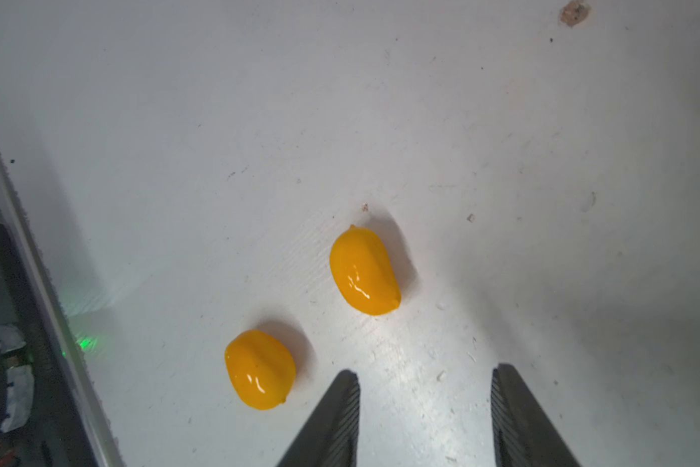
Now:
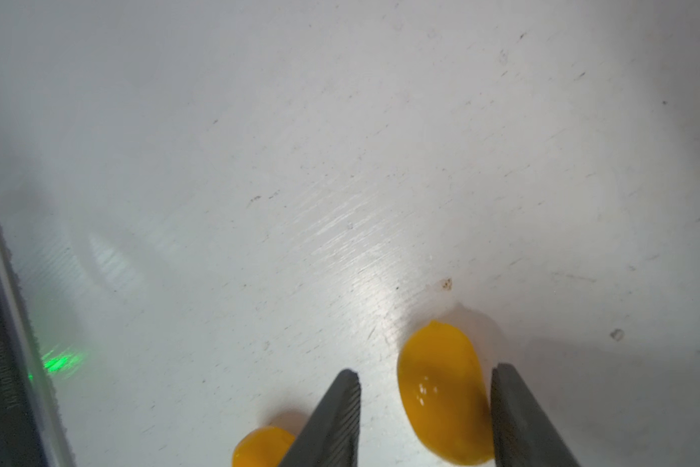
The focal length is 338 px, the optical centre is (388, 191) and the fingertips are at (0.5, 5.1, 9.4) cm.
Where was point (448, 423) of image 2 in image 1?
[369, 293]
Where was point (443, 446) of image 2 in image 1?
[369, 309]
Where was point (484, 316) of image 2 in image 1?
[389, 222]
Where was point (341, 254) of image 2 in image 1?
[294, 201]
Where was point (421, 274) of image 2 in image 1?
[348, 204]
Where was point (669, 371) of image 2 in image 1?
[501, 233]
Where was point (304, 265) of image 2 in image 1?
[268, 215]
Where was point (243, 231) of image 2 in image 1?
[224, 199]
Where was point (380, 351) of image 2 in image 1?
[324, 262]
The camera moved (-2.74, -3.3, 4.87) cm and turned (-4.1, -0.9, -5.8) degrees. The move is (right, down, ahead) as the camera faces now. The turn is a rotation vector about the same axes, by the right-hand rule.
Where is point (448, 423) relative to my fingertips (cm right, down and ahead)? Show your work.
In image 1: (369, 293)
Lens distortion: small
Without the rotation = (369, 293) rotated by (4.1, 0.9, 5.8) degrees = (366, 265)
Parallax in y = 265 - 423 = -158 px
Pixels from centre = 265 - 191 = 74 px
Depth = (focal length * move down - pixels from centre * move ahead) / parallax = (338 * (-3.3) - 74 * 4.87) / (-158) = (-1115.4 - 360.38) / (-158) = -1475.78 / (-158) = 9.3 cm
Right of the camera: about 1.6 cm
Down from the camera: about 6.0 cm
Offset = (right, down, depth) - fingertips = (1.6, 6.0, 9.3) - (0.5, 5.1, 9.4) = (1.1, 0.9, -0.1) cm
Would closing now pinch that exact spot? yes
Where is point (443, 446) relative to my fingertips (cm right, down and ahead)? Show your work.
In image 1: (369, 309)
Lens distortion: small
Without the rotation = (369, 309) rotated by (4.1, 0.9, 5.8) degrees = (364, 280)
Parallax in y = 280 - 446 = -166 px
Pixels from centre = 280 - 191 = 89 px
Depth = (focal length * move down - pixels from centre * move ahead) / parallax = (338 * (-3.3) - 89 * 4.87) / (-166) = (-1115.4 - 433.43) / (-166) = -1548.83 / (-166) = 9.3 cm
Right of the camera: about 1.5 cm
Down from the camera: about 6.6 cm
Offset = (right, down, depth) - fingertips = (1.5, 6.6, 9.3) - (0.5, 5.1, 9.4) = (1.0, 1.5, -0.1) cm
Would closing now pinch that exact spot? maybe
